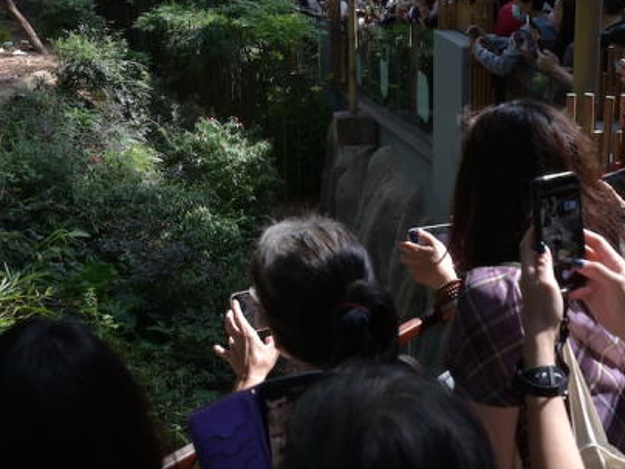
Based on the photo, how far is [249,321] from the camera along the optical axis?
6.41 ft

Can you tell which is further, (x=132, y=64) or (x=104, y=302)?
(x=132, y=64)

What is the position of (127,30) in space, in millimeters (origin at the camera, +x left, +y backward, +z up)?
(2583, -13343, 2855)

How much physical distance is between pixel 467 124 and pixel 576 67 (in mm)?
1159

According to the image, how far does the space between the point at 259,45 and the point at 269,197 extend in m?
2.32

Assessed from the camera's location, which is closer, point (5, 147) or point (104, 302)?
point (104, 302)

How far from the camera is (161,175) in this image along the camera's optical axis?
8648 mm

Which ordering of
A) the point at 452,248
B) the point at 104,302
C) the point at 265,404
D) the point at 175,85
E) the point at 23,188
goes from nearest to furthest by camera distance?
1. the point at 265,404
2. the point at 452,248
3. the point at 104,302
4. the point at 23,188
5. the point at 175,85

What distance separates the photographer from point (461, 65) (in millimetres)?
6465

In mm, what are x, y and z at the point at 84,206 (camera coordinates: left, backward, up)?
(1754, -7434, 219)

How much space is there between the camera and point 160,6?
12130mm

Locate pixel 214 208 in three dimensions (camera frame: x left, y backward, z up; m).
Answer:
(0.84, -8.31, 0.23)

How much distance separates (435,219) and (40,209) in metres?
3.00

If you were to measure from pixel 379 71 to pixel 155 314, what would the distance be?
13.2ft

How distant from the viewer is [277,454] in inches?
54.1

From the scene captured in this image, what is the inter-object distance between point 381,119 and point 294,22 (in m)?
2.07

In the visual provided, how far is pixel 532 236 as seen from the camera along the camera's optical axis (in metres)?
1.38

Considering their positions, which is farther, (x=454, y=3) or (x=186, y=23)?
(x=186, y=23)

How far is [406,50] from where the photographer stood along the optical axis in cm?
868

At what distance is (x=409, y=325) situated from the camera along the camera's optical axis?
1950 millimetres

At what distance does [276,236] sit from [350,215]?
23.8 ft

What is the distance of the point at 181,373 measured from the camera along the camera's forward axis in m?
5.72

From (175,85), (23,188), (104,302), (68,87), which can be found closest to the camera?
(104,302)
